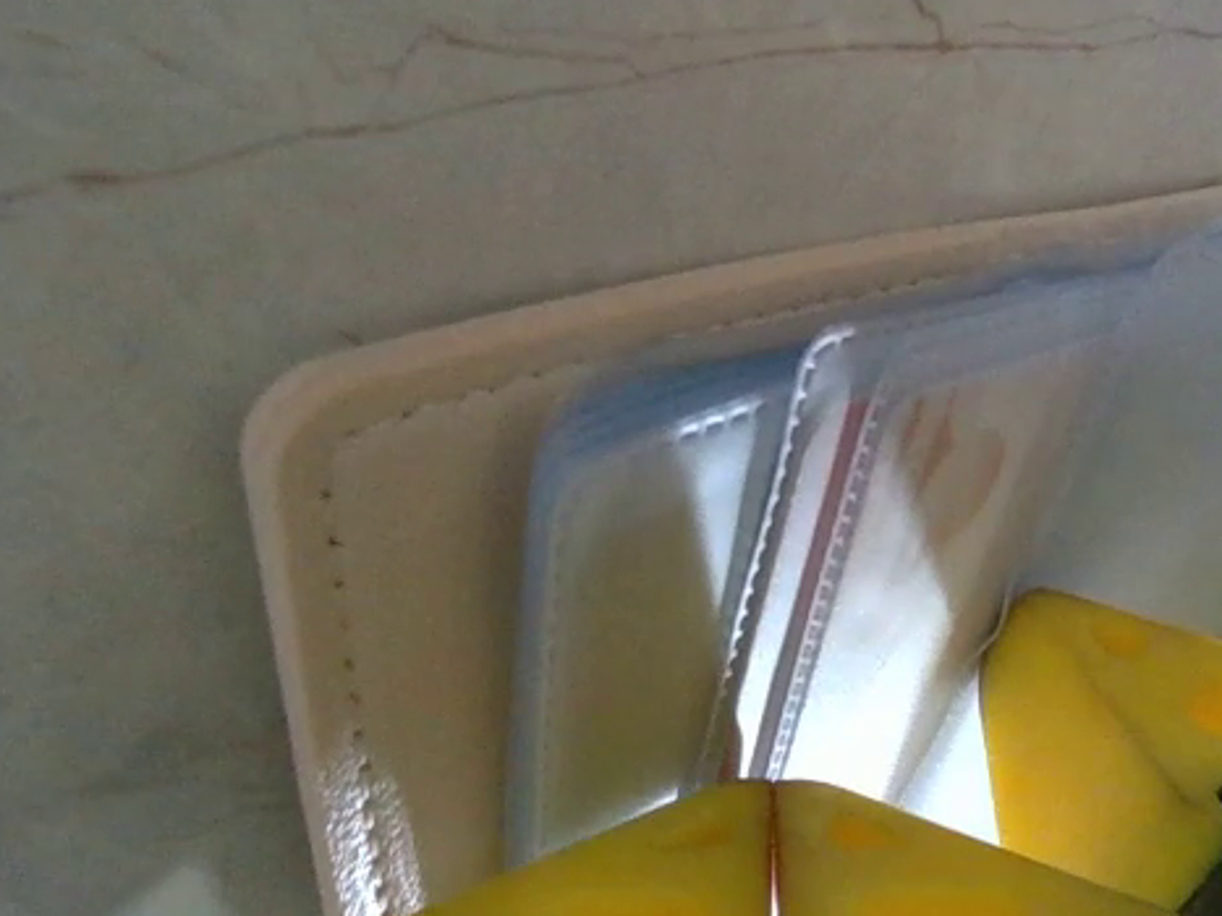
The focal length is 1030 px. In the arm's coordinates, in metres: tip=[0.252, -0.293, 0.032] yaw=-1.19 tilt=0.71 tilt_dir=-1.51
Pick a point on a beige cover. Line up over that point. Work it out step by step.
Beige cover: pixel (388, 454)
Going straight down, the gripper lands at: (726, 783)
Error right in the picture ≈ -0.020 m
Error up in the picture ≈ 0.047 m
Picture right, in the arm's axes = (cos(yaw), sin(yaw)) = (cos(-1.19), sin(-1.19)) = (0.372, -0.928)
Picture up, in the arm's axes = (-sin(yaw), cos(yaw)) = (0.928, 0.372)
Move = error right × picture right + error up × picture up = -0.020 × (0.372, -0.928) + 0.047 × (0.928, 0.372) = (0.036, 0.036) m
Goal = tip + move = (0.252, -0.293) + (0.036, 0.036) = (0.288, -0.257) m
Length of the move = √(0.036² + 0.036²) = 0.051 m
Already lined up (within 0.02 m)? 0.051 ≥ 0.02, so no
